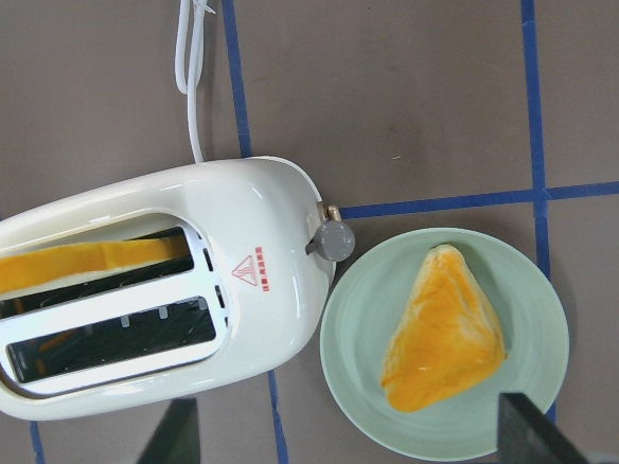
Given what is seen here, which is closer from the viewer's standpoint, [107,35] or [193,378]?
[193,378]

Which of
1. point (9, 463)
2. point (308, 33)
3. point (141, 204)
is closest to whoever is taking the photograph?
point (141, 204)

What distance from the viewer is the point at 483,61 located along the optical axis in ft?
1.277

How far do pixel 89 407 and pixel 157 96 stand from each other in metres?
0.257

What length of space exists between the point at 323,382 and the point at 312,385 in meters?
0.011

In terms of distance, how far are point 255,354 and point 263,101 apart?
226 millimetres

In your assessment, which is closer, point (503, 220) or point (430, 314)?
point (430, 314)

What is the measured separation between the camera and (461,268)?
38.3cm

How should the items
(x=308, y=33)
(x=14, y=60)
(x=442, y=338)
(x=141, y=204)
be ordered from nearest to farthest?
(x=141, y=204)
(x=442, y=338)
(x=308, y=33)
(x=14, y=60)

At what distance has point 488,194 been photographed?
0.404 m

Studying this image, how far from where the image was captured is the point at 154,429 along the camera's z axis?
475 mm

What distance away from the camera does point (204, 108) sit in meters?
0.420

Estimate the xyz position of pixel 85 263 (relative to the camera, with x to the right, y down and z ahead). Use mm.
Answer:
(-98, 14, 216)

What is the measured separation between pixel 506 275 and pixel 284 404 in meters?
0.227

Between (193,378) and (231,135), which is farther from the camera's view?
(231,135)

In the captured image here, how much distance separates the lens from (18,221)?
0.929 feet

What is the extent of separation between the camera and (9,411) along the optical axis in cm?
29.7

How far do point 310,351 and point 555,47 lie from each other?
324mm

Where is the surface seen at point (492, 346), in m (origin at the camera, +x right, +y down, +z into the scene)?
(0.140, 0.088, 0.375)

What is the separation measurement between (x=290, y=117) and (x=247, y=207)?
0.566ft

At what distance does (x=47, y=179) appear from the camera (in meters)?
0.447

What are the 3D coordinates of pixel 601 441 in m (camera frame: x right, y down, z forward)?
(0.254, 0.182, 0.424)

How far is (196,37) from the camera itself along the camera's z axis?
39.8cm
